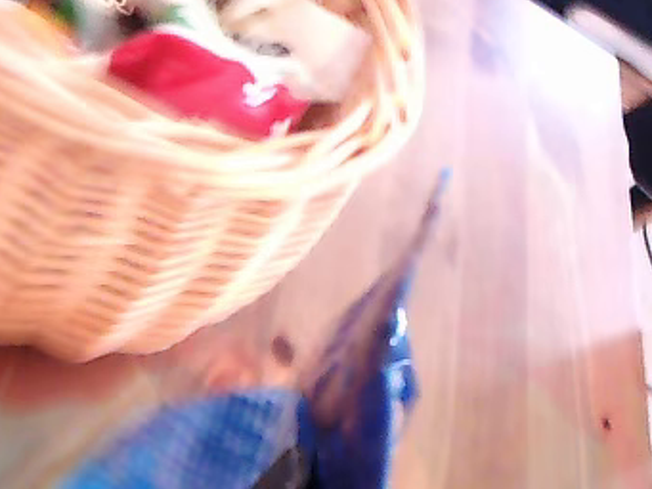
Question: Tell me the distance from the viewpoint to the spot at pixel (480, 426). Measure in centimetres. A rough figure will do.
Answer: 39 cm

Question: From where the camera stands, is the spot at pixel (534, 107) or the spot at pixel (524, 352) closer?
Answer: the spot at pixel (524, 352)

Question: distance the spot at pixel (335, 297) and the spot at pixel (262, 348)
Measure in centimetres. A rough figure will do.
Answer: 5 cm

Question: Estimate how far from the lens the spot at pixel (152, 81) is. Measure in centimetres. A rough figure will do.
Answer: 22 cm

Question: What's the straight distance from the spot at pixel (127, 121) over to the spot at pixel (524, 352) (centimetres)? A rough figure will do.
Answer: 28 cm

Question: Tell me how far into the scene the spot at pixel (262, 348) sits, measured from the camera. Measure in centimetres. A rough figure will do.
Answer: 33 cm

